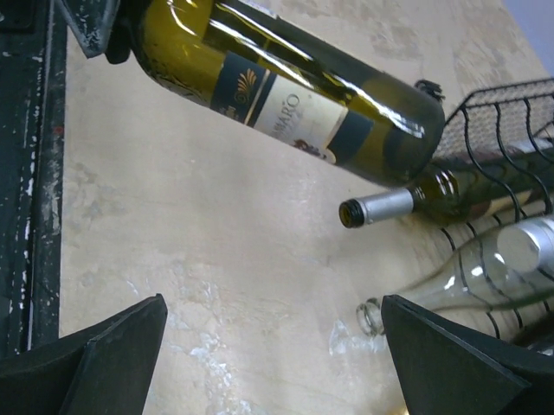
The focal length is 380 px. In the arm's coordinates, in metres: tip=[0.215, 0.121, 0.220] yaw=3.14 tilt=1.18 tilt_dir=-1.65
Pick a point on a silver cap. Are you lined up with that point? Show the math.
Silver cap: pixel (533, 239)
Going straight down, the gripper lands at: (229, 353)
Error right in the picture: about 0.182 m
Error up in the picture: about 0.056 m
Picture right, in the arm's axes = (cos(yaw), sin(yaw)) = (cos(3.14), sin(3.14)) = (-1.000, 0.002)
Picture up, in the arm's axes = (-sin(yaw), cos(yaw)) = (-0.002, -1.000)
Move = error right * picture right + error up * picture up = 0.182 * (-1.000, 0.002) + 0.056 * (-0.002, -1.000) = (-0.182, -0.056) m
Target = tip + move = (0.215, 0.121) + (-0.182, -0.056) = (0.033, 0.065) m
Length of the move = sqrt((-0.182)^2 + (-0.056)^2) = 0.190 m
Lined up (within 0.02 m)? 0.190 >= 0.02, so no
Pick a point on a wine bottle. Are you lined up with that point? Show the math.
Wine bottle: pixel (217, 49)
Going straight down, the gripper lands at: (229, 353)
Error right in the picture: about -0.030 m
Error up in the picture: about 0.153 m
Picture right, in the arm's axes = (cos(yaw), sin(yaw)) = (cos(3.14), sin(3.14)) = (-1.000, 0.002)
Picture up, in the arm's axes = (-sin(yaw), cos(yaw)) = (-0.002, -1.000)
Move = error right * picture right + error up * picture up = -0.030 * (-1.000, 0.002) + 0.153 * (-0.002, -1.000) = (0.030, -0.153) m
Target = tip + move = (0.215, 0.121) + (0.030, -0.153) = (0.245, -0.032) m
Length of the move = sqrt(0.030^2 + (-0.153)^2) = 0.156 m
Lined up (within 0.02 m)? 0.156 >= 0.02, so no
